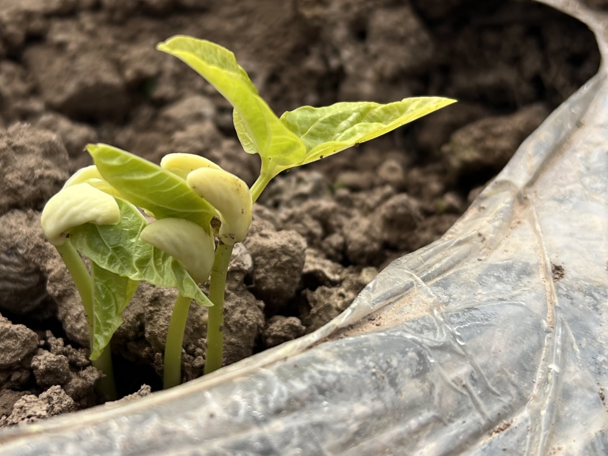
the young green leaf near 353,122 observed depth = 0.24 m
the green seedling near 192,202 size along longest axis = 0.08 m
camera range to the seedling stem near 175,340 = 0.25 m
